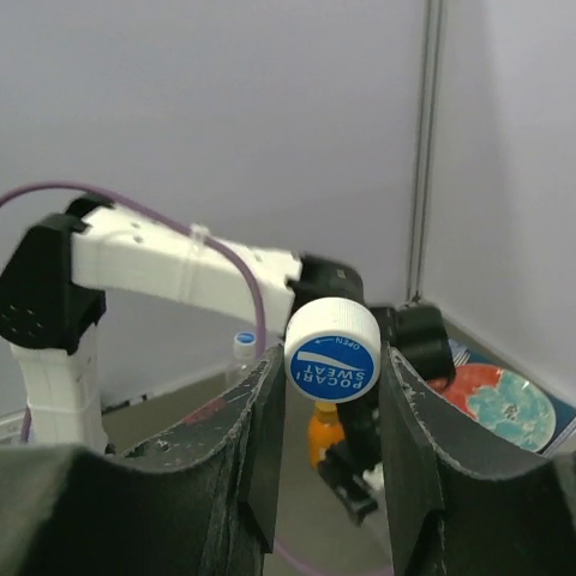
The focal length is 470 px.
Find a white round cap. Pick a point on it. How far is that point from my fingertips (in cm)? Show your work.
Where the fingertips would meet: at (334, 356), depth ≈ 14.9 cm
White round cap: at (331, 333), depth ≈ 13.1 cm
Forward = object depth − fingertip depth = 13.1 − 14.9 = -1.8 cm
Right of the fingertips ≈ 0.0 cm
Down from the fingertips ≈ -0.9 cm
Distance = √(forward² + right² + down²) = √((-1.8)² + 0.0² + (-0.9)²) = 2.0 cm
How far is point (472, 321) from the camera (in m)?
1.029
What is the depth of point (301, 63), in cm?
78.7
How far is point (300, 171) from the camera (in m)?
0.876
